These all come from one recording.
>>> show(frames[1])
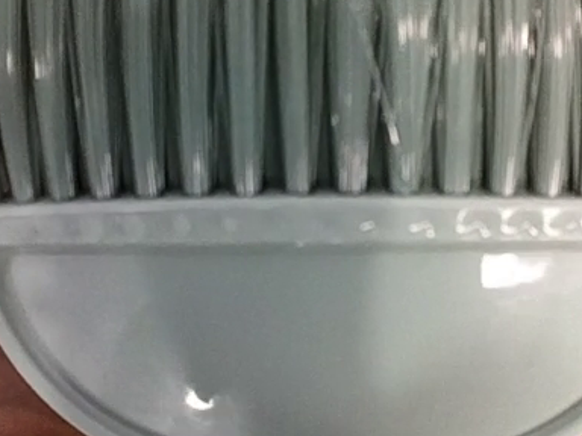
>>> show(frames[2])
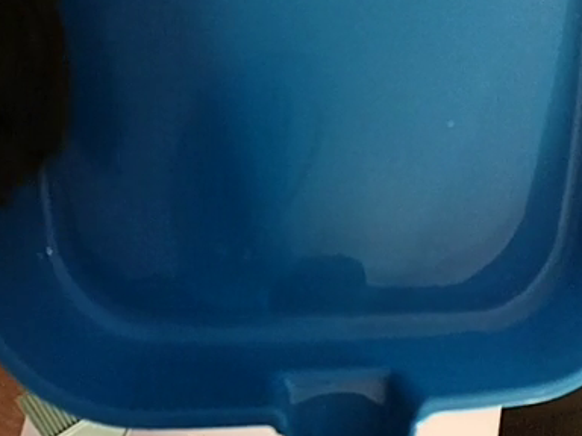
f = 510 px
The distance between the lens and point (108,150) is 88 mm.
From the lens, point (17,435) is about 797 mm away.
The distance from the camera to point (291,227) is 93 mm.
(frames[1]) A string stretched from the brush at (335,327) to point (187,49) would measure 42 mm.
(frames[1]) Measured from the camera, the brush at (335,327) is 70 mm away.
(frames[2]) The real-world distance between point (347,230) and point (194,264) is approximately 29 mm.
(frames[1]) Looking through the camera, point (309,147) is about 64 mm away.
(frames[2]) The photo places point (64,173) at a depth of 86 mm.
